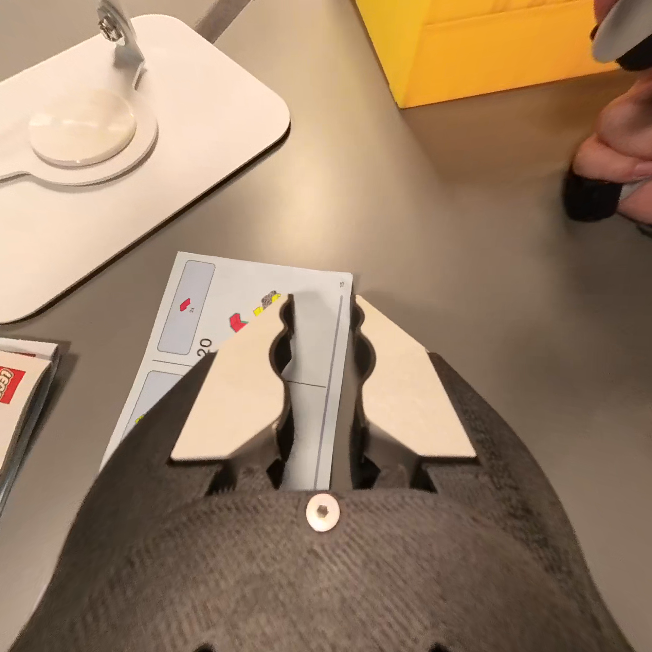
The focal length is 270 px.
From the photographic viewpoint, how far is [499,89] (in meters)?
0.205

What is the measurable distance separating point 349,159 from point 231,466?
194mm

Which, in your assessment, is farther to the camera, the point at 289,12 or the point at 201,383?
the point at 289,12

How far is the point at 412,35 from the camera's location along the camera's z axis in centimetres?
16.2

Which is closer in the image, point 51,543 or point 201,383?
point 201,383

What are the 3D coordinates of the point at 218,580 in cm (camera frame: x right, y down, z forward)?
(-1.7, 3.9, 4.2)

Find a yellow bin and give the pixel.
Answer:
(494, 53)

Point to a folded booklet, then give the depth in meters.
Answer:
(21, 388), 0.125 meters

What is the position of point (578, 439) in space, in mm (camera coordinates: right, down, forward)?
(128, 58, 139)

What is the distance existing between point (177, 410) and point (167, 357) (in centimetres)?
7.9

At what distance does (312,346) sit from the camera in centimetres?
14.4

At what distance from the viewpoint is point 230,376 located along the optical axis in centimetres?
8.4

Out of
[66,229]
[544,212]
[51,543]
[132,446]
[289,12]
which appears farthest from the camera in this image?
[289,12]

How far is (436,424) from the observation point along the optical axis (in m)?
0.071

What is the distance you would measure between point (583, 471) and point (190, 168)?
276 millimetres

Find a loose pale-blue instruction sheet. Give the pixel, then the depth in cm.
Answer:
(225, 282), 15.4 cm

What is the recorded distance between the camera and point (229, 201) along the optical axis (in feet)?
0.567

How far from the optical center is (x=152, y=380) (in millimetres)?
136

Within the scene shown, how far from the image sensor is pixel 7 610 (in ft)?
0.363
